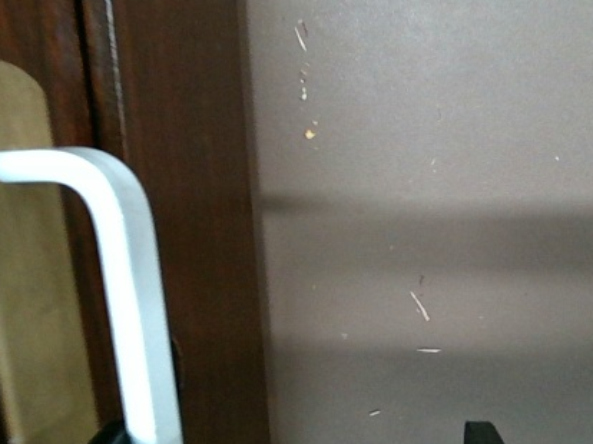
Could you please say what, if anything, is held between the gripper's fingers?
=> Nothing appears to be held
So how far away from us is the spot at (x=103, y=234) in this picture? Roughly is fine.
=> 5 inches
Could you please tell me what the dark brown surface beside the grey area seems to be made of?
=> It seems to be made of dark-stained wood.
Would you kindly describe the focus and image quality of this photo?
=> Slightly soft and grainy
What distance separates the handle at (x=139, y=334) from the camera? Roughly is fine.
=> 5 inches
